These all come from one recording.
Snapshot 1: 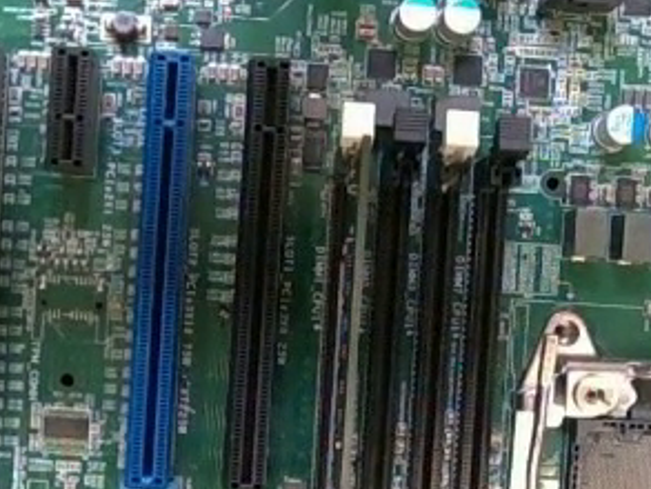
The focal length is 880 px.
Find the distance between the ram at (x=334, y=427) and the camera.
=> About 19 centimetres
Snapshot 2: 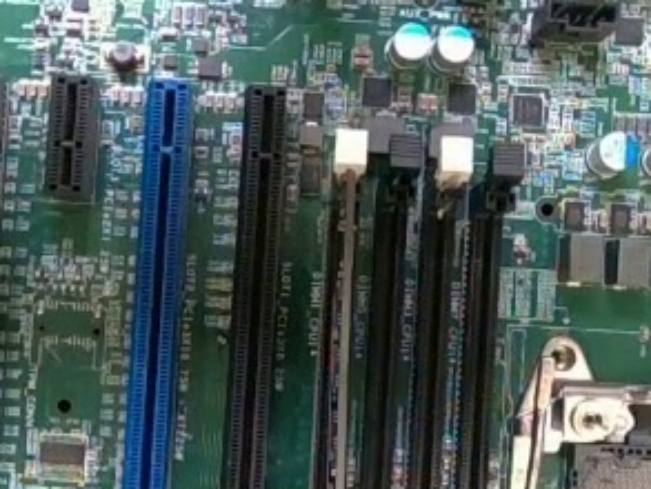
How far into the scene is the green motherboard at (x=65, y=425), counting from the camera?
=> About 18 centimetres
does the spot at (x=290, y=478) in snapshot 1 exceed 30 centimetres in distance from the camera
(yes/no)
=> No
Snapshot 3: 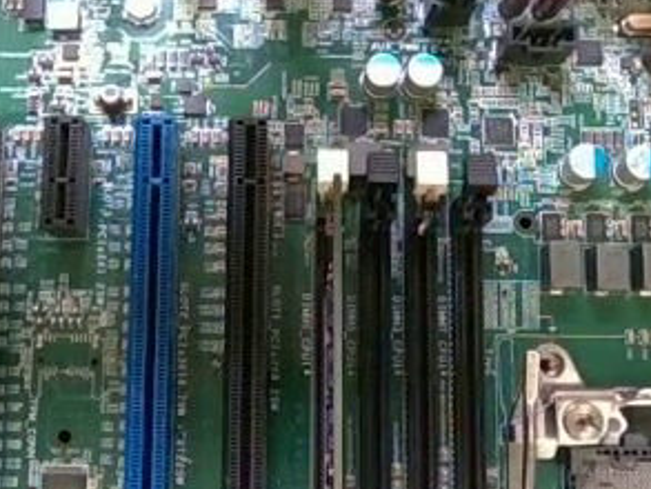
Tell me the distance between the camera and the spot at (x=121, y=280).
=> About 19 centimetres
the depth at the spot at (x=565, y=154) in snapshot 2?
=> About 20 centimetres
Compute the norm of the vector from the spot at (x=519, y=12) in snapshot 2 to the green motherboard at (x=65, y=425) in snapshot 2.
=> About 13 centimetres
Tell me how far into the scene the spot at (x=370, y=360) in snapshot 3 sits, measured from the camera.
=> About 19 centimetres
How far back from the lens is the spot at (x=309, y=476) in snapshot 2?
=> About 19 centimetres
